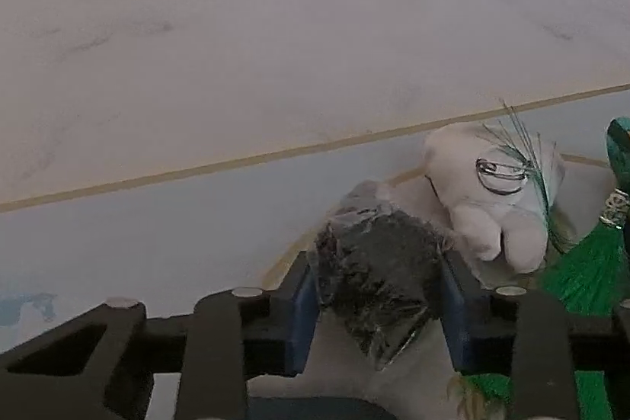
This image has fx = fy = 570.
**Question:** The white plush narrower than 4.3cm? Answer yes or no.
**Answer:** Yes.

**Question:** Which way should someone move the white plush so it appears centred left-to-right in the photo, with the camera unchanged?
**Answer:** Left.

